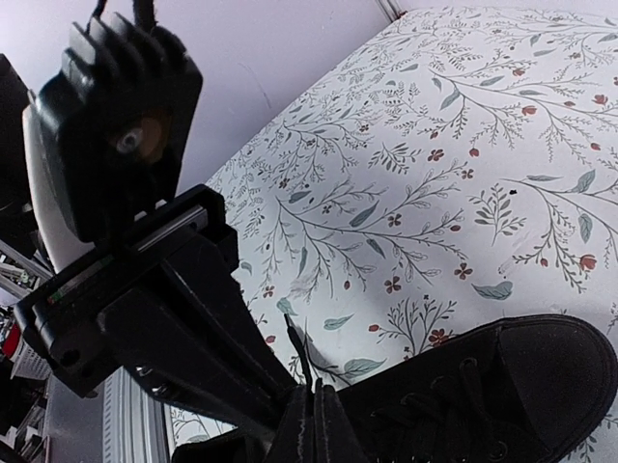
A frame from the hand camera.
Query: What's the distance to the surface at (369, 347) from the camera position (centimetres)?
Result: 22.0
Query: How far off is the surface at (533, 134) from whoever took this picture (centimetres)?
Result: 23.1
Query: What depth does the camera see the surface at (78, 291) at (centimetres)?
Result: 9.1
Query: Tell me if the surface at (485, 339) is farther away than the surface at (365, 178).
Result: no
Query: please estimate depth for the surface at (478, 274)
(in centimetres)
Result: 20.1
Query: Camera distance of the surface at (120, 433) (centimetres)?
Result: 32.2
